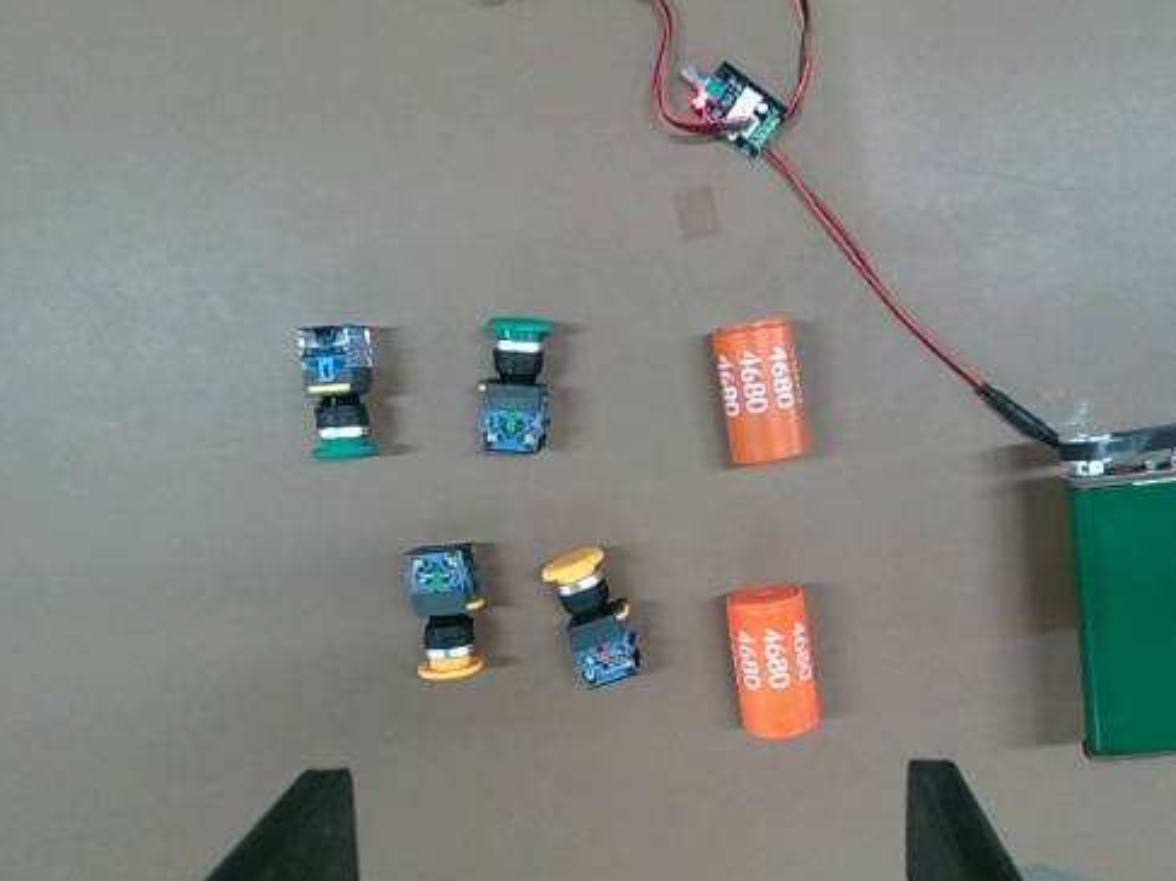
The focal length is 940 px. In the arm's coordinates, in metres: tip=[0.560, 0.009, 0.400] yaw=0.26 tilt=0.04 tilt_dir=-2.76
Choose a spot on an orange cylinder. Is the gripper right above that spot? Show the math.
Orange cylinder: pixel (761, 404)
Where the gripper would land: (706, 472)
Offset right in the picture ≈ 0.033 m
Offset up in the picture ≈ 0.044 m
Picture right, in the arm's axes = (cos(yaw), sin(yaw)) = (cos(0.26), sin(0.26)) = (0.966, 0.257)
Picture up, in the arm's axes = (-sin(yaw), cos(yaw)) = (-0.257, 0.966)
Move = offset right × picture right + offset up × picture up = 0.033 × (0.966, 0.257) + 0.044 × (-0.257, 0.966) = (0.021, 0.051) m
Goal = tip + move = (0.560, 0.009) + (0.021, 0.051) = (0.581, 0.060) m
Distance to move = √(0.021² + 0.051²) = 0.055 m
Lined up (within 0.02 m)? 0.055 ≥ 0.02, so no
